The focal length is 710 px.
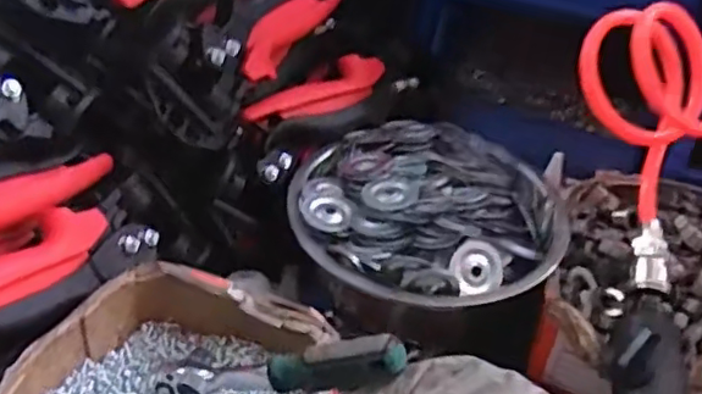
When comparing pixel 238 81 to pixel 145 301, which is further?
pixel 238 81

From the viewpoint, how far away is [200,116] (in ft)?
1.521

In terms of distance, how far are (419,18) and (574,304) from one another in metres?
0.324

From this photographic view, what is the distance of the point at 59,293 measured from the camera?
0.397m

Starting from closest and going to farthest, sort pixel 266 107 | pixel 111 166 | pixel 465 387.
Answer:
pixel 465 387 → pixel 111 166 → pixel 266 107

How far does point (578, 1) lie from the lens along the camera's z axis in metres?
0.519

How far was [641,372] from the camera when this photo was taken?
361 millimetres

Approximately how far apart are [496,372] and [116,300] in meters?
0.219

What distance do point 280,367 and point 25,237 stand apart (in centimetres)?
18.4

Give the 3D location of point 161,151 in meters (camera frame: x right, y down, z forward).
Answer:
(-0.126, -0.030, 0.477)

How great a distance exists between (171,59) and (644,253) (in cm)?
30.6

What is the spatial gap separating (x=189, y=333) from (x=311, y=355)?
0.129 metres

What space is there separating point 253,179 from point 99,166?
0.351 ft

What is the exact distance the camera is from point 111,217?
1.430ft

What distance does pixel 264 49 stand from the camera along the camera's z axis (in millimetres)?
503

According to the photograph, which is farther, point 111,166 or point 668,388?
point 111,166

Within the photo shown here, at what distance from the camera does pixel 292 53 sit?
565 millimetres

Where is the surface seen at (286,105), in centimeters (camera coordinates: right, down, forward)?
(-4.7, -6.6, 51.4)

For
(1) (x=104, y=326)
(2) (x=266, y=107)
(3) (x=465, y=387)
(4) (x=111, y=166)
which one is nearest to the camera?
(3) (x=465, y=387)

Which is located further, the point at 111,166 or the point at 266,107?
the point at 266,107

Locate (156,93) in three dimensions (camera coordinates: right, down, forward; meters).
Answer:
(-0.120, -0.064, 0.442)

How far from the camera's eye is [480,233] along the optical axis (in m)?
0.446

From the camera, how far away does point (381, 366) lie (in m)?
0.329
